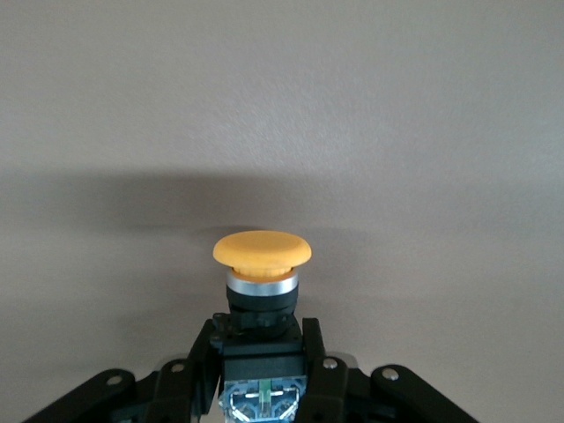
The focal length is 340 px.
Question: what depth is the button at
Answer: Roughly 0.133 meters.

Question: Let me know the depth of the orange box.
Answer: I can't see the orange box here.

